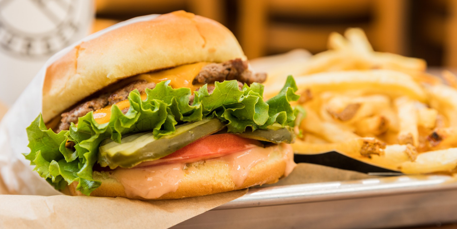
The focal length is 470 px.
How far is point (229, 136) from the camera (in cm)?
20.6
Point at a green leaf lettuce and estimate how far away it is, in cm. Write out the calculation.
Location: (155, 122)
Endpoints: (25, 156), (295, 87)
Apparent span = √((295 − 25)² + (156 − 87)²) = 279 px
Real span ≈ 11.5 cm
Distance from the camera = focal length × real span ÷ apparent span = 470 × 11.5 ÷ 279 = 19.4 cm
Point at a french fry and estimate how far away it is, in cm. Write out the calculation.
Location: (359, 82)
Endpoints: (266, 88), (419, 85)
Apparent span = √((419 − 266)² + (88 − 85)²) = 153 px
Real span ≈ 8.9 cm
Distance from the camera = focal length × real span ÷ apparent span = 470 × 8.9 ÷ 153 = 27.3 cm
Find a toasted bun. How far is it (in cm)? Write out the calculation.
Location: (205, 177)
Endpoints: (68, 193), (285, 168)
Apparent span = √((285 − 68)² + (193 − 168)²) = 218 px
Real span ≈ 9.3 cm
Distance from the camera = focal length × real span ÷ apparent span = 470 × 9.3 ÷ 218 = 20.1 cm
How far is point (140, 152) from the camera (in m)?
0.184
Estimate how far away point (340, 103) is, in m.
0.254
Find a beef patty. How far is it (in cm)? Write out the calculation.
Location: (203, 77)
Endpoints: (62, 113), (265, 73)
Apparent span = √((265 − 62)² + (113 − 73)²) = 207 px
Real span ≈ 9.2 cm
Distance from the camera = focal length × real span ÷ apparent span = 470 × 9.2 ÷ 207 = 20.9 cm
